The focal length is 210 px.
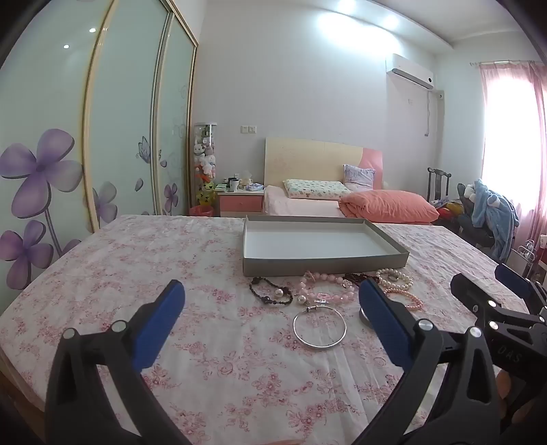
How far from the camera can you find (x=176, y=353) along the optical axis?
18.2cm

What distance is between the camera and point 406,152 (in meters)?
2.41

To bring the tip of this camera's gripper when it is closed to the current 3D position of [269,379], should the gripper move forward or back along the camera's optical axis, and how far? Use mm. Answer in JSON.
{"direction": "forward", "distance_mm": 36}

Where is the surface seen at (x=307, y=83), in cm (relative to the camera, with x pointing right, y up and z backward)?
(40.8, 163.5, -204.8)

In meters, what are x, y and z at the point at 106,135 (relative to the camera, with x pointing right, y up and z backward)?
(-0.899, 0.477, -0.794)

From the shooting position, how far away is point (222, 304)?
269mm

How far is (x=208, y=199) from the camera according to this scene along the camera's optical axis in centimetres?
220.6

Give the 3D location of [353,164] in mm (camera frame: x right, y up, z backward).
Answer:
(975, 711, -2343)

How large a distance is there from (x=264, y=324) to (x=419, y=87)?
3582mm

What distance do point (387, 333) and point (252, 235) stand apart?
1.388 feet

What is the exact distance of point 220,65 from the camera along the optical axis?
188.6cm

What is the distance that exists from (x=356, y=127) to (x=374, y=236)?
2.29m

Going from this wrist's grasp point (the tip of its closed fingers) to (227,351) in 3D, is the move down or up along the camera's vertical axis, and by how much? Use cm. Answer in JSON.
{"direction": "down", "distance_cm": 10.6}

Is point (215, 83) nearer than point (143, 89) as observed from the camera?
No

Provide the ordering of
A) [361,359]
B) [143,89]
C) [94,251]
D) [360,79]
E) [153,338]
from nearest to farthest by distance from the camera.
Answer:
1. [153,338]
2. [361,359]
3. [94,251]
4. [143,89]
5. [360,79]

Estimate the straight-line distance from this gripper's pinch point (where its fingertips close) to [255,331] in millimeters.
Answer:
139

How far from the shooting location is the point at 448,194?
2.15 m

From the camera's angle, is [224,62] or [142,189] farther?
[224,62]

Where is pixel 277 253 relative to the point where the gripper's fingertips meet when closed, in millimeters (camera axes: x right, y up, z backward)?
(9, -25, -279)

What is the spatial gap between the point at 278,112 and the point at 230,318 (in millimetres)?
2361

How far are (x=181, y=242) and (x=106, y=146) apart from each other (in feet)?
3.04

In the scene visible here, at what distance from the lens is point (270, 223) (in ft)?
1.71

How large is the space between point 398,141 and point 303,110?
138.8 centimetres

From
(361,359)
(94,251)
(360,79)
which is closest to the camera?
(361,359)

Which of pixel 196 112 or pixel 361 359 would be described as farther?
pixel 196 112

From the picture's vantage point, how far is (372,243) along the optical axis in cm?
47.2

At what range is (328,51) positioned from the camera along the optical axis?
74.28 inches
